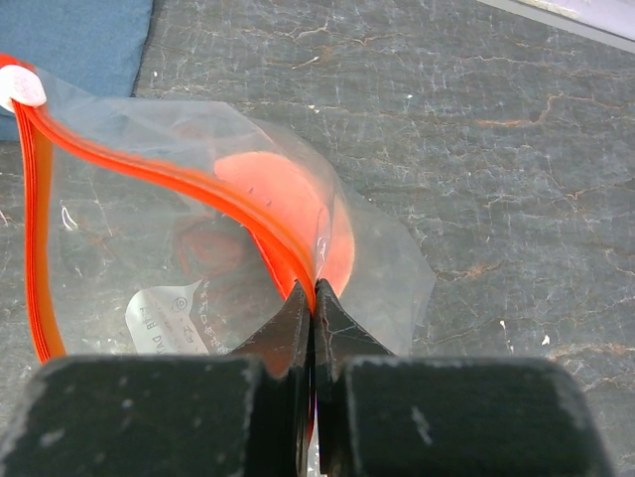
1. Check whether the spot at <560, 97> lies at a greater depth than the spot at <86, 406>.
Yep.
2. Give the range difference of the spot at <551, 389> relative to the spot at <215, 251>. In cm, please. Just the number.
-32
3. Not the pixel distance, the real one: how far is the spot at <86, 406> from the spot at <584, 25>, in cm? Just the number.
64
